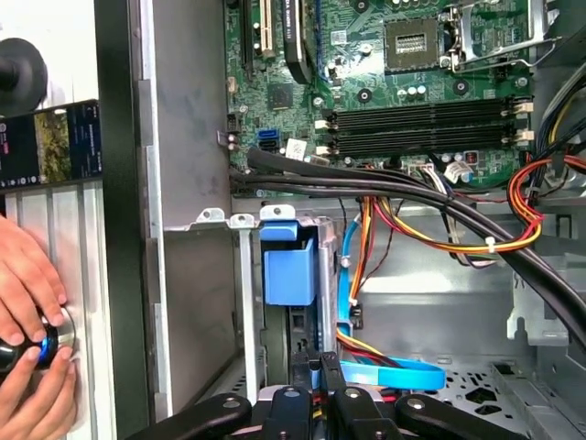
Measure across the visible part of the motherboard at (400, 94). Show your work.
Real span ≈ 24.4 cm
Edges: (228, 94), (530, 94)
Span in pixels = 530 - 228 = 302 px
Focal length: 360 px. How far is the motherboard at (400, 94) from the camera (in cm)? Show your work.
Depth = focal length × real span / span in pixels = 360 × 24.4 / 302 = 29.1 cm
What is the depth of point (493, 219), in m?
0.296
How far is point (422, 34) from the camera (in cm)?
28.7
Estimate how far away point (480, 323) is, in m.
0.303
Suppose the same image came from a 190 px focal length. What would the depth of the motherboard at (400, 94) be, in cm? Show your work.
Depth = focal length × real span / span in pixels = 190 × 24.4 / 302 = 15.4 cm
